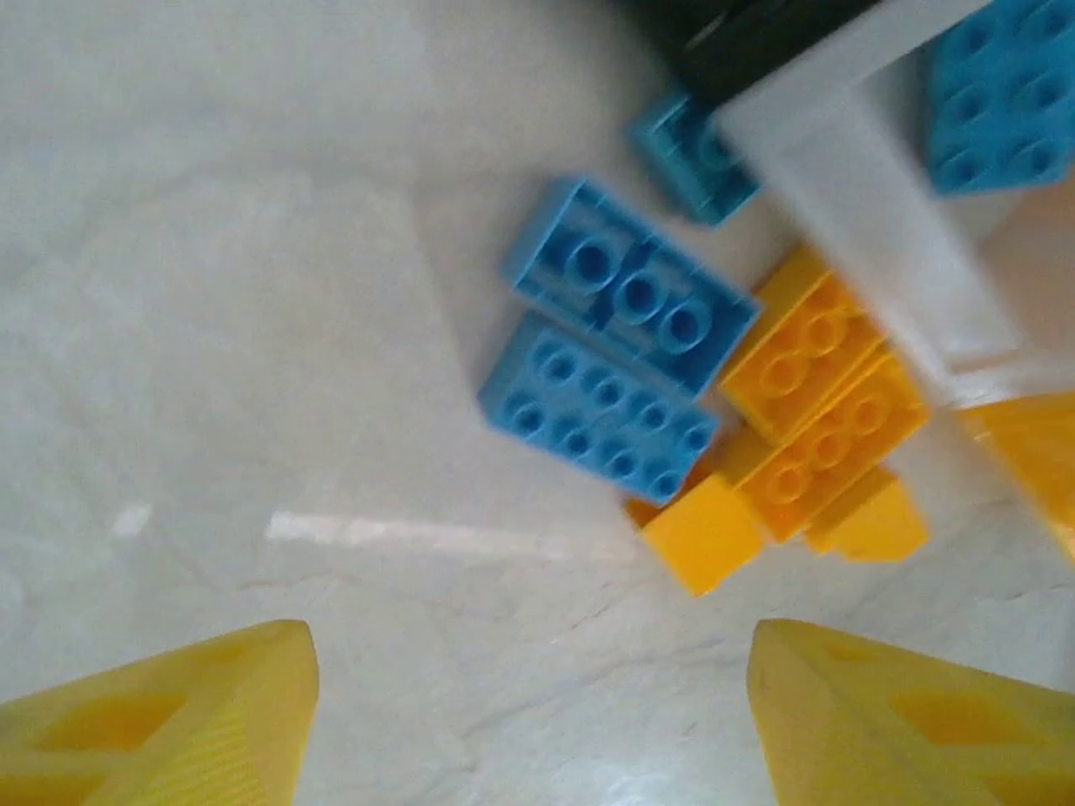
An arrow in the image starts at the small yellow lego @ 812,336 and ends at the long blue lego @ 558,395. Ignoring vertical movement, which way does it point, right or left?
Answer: left
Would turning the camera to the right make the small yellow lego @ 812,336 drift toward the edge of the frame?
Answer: no
